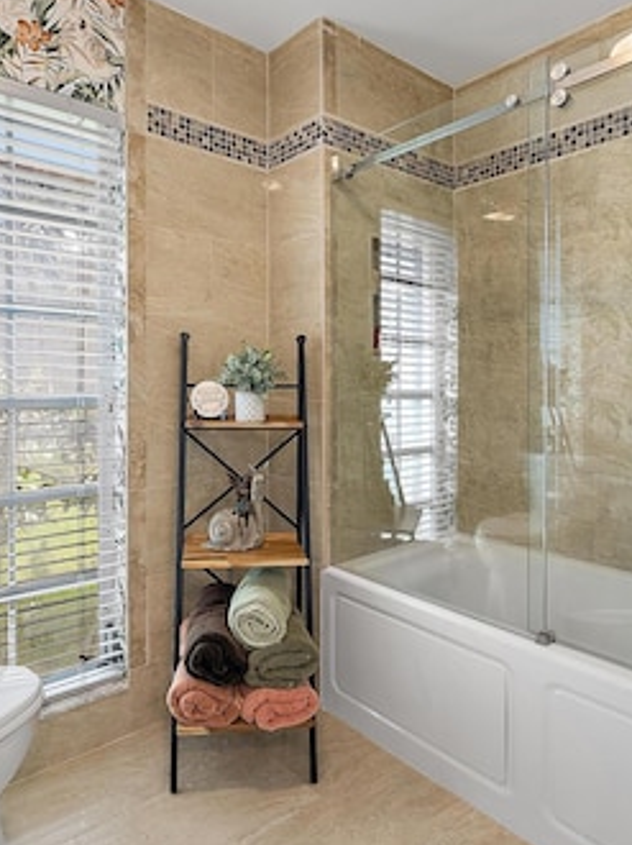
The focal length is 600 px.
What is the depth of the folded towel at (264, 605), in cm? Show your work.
Edges: (260, 567), (260, 650)
Actual size ≈ 23.3 cm
Apparent size = 650 − 567 = 83 px
Depth = focal length × actual size / apparent size = 600 × 23.3 / 83 = 168.4 cm
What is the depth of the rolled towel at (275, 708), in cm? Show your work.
Edges: (240, 711), (319, 707)
Actual size ≈ 22.3 cm
Apparent size = √((319 − 240)² + (711 − 707)²) = 79 px
Depth = focal length × actual size / apparent size = 600 × 22.3 / 79 = 169.4 cm
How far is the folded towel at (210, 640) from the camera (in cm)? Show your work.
Edges: (208, 583), (227, 687)
Actual size ≈ 30.3 cm
Apparent size = √((227 − 208)² + (687 − 583)²) = 106 px
Depth = focal length × actual size / apparent size = 600 × 30.3 / 106 = 171.5 cm
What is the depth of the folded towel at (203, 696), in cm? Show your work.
Edges: (167, 696), (241, 696)
Actual size ≈ 20.7 cm
Apparent size = 241 − 167 = 74 px
Depth = focal length × actual size / apparent size = 600 × 20.7 / 74 = 167.8 cm
